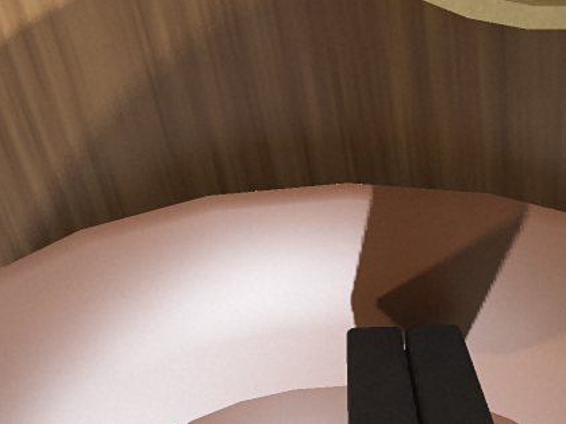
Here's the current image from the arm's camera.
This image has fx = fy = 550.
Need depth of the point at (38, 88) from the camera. Roughly 11.3 centimetres from the viewpoint.
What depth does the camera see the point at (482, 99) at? It's 10.2 centimetres away.
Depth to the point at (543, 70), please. Around 9.9 centimetres.
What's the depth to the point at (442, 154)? It's 10.7 centimetres away.
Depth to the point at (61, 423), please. I'd say 13.0 centimetres.
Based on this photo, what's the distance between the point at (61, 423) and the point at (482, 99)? Best guess: 11.6 centimetres.
